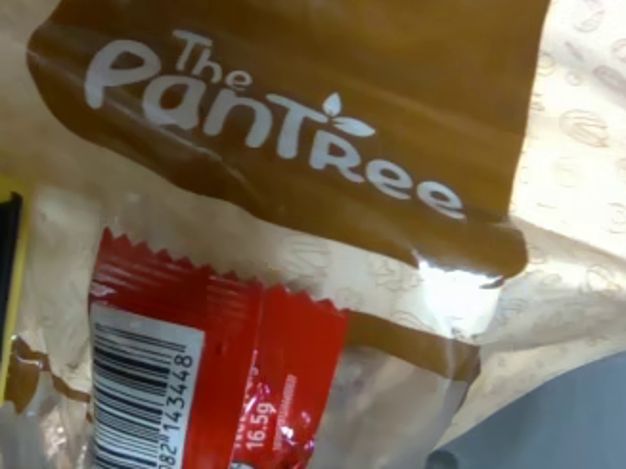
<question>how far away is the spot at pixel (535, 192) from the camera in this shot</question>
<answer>3.6 in.</answer>
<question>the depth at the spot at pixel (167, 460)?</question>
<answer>3.2 in.</answer>
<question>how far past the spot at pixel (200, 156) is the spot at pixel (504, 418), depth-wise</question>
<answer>1.9 in.</answer>
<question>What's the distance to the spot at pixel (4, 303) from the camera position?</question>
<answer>3.4 in.</answer>
